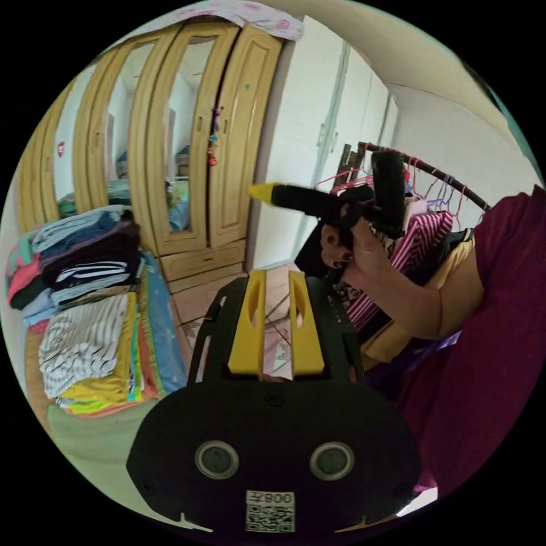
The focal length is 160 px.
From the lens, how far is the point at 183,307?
4.877 feet

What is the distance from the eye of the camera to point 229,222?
148.1 centimetres

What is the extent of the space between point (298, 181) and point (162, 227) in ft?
4.802

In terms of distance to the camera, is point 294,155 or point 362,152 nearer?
point 362,152

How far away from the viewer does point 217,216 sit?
133.9 centimetres

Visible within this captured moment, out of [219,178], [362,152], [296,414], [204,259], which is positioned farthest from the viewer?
[204,259]

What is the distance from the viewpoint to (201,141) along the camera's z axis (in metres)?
0.868

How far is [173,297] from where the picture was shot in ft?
5.023

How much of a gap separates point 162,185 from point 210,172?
1.311 ft

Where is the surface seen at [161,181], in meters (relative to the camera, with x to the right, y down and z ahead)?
(-0.883, -0.751, 0.914)

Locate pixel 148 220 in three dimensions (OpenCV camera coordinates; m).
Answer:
(-1.050, -0.474, 1.025)

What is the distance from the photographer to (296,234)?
2101 millimetres

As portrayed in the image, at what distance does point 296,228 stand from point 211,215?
1.140 meters

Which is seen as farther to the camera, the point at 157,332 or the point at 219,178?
the point at 219,178

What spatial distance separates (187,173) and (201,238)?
61.1 cm

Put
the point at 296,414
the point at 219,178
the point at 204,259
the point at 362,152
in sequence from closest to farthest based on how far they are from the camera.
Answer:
1. the point at 296,414
2. the point at 362,152
3. the point at 219,178
4. the point at 204,259

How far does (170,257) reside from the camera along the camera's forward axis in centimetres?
133.6

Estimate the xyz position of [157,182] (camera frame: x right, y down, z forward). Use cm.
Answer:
(-90.9, -73.5, 90.0)

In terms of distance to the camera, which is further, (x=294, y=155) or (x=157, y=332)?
(x=294, y=155)

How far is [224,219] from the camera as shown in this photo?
4.633 feet

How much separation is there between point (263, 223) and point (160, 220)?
3.314ft

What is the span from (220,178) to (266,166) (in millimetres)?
452

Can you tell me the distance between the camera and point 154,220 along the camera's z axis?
1060 mm
